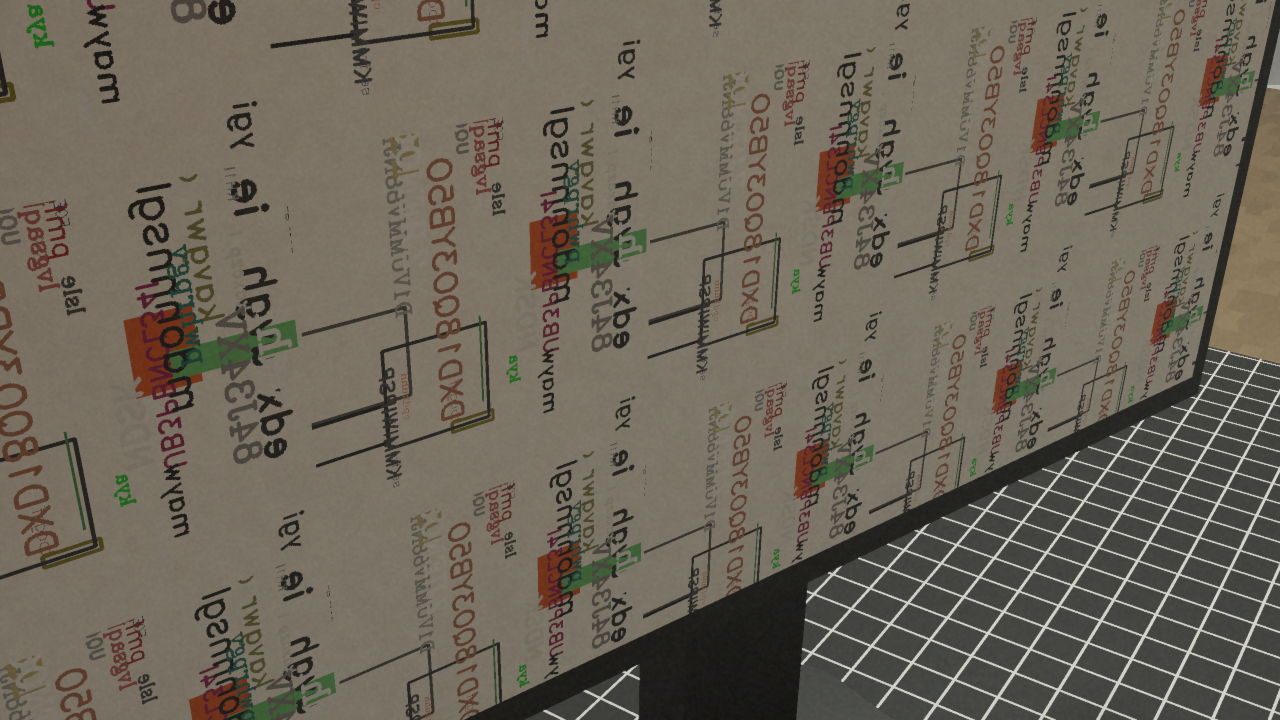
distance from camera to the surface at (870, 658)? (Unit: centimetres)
63.2 cm.
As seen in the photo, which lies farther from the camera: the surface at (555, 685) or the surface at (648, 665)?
The surface at (648, 665).
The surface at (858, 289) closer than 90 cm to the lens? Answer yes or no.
Yes.
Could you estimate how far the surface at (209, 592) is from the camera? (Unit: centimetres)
30.7 cm.
